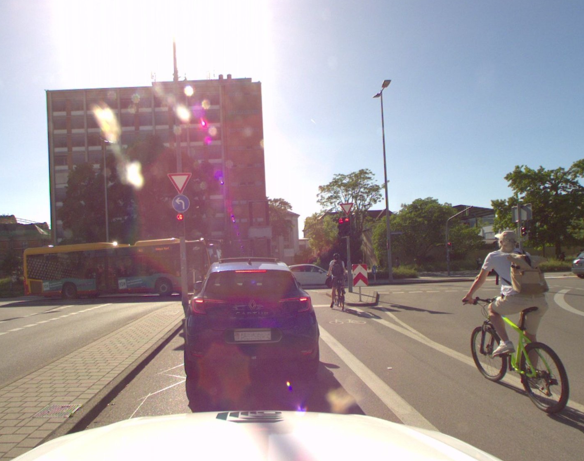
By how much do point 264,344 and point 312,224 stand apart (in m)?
75.1

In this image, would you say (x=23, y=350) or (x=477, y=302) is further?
(x=23, y=350)

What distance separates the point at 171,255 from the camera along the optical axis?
2256 centimetres

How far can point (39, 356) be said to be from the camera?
20.5 feet

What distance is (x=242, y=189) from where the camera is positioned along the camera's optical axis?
80.1 metres

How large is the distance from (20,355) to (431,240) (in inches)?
1630

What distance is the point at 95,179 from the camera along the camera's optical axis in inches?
1916

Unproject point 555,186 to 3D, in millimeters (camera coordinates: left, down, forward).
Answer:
(-30102, -4774, 51290)

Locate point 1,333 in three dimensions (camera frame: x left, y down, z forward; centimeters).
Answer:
(735, 256, 910)

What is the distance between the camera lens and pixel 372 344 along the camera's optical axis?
289 inches

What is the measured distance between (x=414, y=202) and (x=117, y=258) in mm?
34817

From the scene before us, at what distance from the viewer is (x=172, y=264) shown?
22.4 m

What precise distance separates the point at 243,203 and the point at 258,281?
7577 centimetres

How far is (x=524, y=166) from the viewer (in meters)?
50.0

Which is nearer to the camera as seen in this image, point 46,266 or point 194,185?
point 46,266

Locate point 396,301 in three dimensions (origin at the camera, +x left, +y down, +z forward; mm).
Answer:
(-3586, 2504, 14587)

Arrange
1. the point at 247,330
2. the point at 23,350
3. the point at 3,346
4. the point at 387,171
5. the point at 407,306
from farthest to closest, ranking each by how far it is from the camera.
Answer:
the point at 387,171
the point at 407,306
the point at 3,346
the point at 23,350
the point at 247,330

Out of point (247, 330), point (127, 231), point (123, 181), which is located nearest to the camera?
point (247, 330)

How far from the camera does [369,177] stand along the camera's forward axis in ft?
222

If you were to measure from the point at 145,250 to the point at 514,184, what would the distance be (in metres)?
45.0

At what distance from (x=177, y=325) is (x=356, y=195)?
65154 millimetres

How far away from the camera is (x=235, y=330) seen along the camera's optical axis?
4964 mm

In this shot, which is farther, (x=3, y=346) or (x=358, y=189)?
(x=358, y=189)
